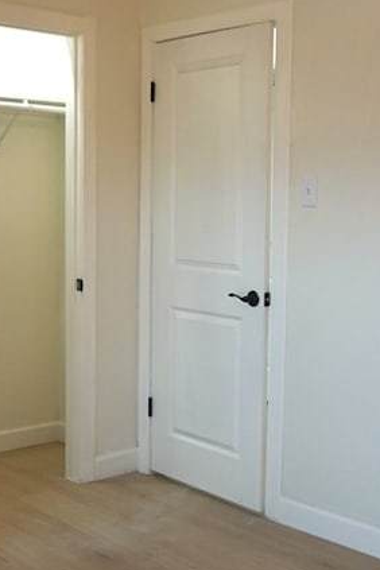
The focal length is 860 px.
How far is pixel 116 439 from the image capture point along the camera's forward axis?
13.8 ft

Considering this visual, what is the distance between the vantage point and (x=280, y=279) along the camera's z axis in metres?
3.59

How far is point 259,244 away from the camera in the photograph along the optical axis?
3.67 m

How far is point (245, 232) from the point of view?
146 inches

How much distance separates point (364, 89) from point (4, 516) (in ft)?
7.46

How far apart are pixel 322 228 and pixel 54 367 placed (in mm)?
2016

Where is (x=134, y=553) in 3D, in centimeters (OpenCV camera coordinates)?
(-21, 102, 331)

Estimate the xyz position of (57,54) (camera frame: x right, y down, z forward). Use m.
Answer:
(-0.70, -1.21, 4.54)

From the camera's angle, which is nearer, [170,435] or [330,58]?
[330,58]

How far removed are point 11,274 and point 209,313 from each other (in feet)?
4.14

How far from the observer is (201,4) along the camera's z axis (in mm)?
3844

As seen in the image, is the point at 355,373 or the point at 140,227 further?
the point at 140,227

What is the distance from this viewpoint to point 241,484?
380 centimetres

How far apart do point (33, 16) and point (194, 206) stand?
1.10m

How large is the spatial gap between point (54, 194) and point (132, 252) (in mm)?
771

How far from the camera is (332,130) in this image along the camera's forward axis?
3369mm

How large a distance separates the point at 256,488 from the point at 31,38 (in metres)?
2.56

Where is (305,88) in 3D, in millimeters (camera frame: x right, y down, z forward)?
(463, -790, 3452)

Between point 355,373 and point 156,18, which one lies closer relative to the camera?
point 355,373

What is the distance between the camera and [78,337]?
408cm

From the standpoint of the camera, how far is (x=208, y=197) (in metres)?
3.88
